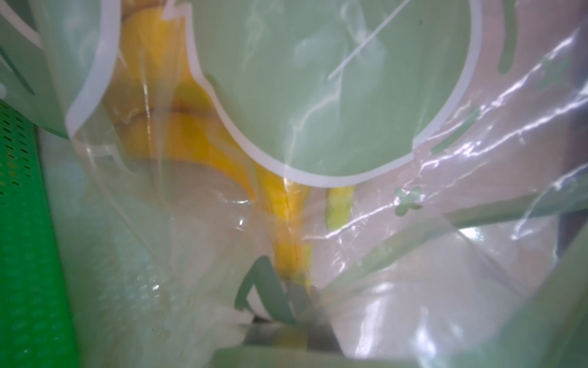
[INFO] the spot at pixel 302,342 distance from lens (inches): 3
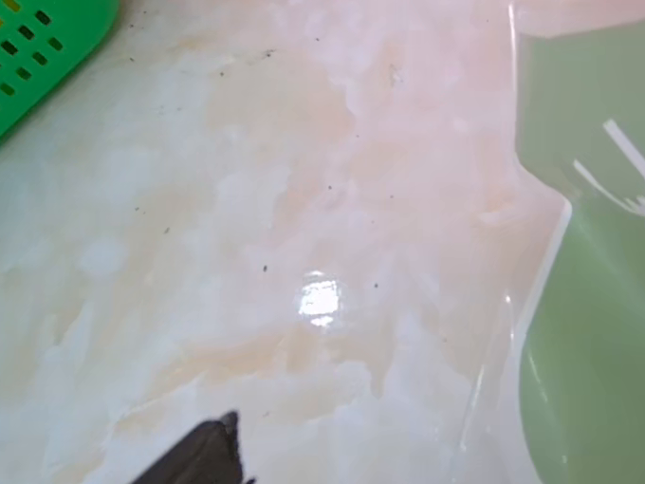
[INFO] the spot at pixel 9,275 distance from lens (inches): 11
